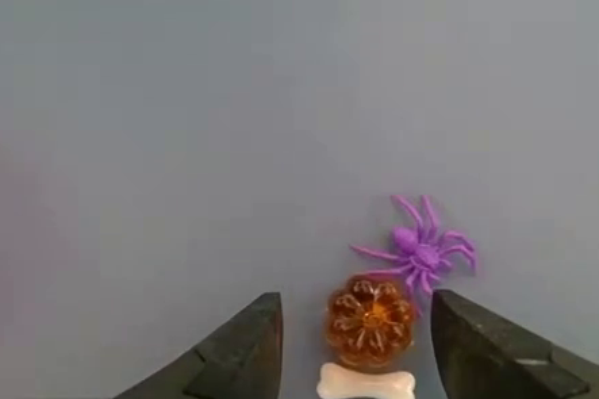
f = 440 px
Input: Suppose the gripper picks items starting from the bottom of the frame and working up. Which of the purple spider or the white bone does it pick first? Format: JSON
Output: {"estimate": "the white bone"}
Input: If y coordinates were measured upward from the bottom edge of the photo, which of the white bone or the purple spider would have the smaller y? Format: JSON
Output: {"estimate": "the white bone"}
